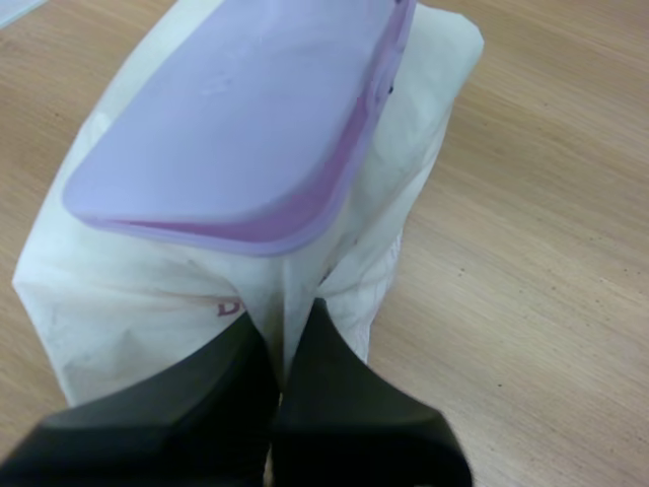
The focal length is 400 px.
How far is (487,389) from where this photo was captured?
159mm

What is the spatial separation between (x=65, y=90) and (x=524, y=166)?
24.5cm

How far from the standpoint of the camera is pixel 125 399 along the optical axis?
0.065 metres

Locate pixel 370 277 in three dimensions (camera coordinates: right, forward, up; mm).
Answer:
(17, 171, -15)

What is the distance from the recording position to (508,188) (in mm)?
205

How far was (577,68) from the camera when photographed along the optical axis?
0.254 m

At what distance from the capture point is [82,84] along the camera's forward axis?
0.668ft

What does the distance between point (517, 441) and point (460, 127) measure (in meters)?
0.158

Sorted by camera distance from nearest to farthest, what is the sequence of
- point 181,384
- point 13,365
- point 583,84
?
point 181,384 → point 13,365 → point 583,84

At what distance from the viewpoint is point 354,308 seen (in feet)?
0.540

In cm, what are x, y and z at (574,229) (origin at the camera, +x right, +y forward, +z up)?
(12.3, 19.8, 0.6)

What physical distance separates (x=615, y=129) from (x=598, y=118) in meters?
0.011

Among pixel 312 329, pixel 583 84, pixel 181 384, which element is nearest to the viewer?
pixel 181 384

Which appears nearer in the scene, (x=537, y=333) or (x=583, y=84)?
(x=537, y=333)

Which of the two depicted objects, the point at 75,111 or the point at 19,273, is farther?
the point at 75,111

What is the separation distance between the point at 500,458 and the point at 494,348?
0.042 m

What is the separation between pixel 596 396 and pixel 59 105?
283mm

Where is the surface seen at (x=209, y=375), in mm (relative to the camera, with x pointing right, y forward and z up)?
(-24, 78, -27)

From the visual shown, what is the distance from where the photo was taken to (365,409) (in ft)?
0.198

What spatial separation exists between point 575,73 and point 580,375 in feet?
0.636

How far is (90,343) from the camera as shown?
0.497 feet

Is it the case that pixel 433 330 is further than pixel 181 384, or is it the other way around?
pixel 433 330

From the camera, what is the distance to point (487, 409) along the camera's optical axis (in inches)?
6.12
